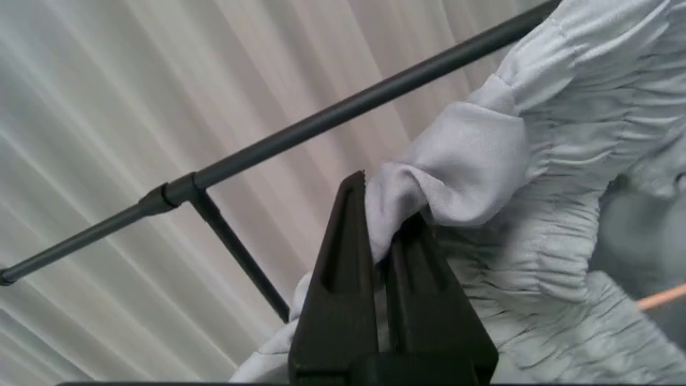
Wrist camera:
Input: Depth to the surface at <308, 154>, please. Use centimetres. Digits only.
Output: 108.7
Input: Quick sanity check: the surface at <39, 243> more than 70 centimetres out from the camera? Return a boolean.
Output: true
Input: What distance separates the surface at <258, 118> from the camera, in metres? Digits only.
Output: 1.022
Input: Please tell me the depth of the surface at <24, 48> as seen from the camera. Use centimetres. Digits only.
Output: 95.2
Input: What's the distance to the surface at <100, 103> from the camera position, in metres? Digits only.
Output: 1.023
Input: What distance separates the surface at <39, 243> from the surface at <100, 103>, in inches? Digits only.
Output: 26.5
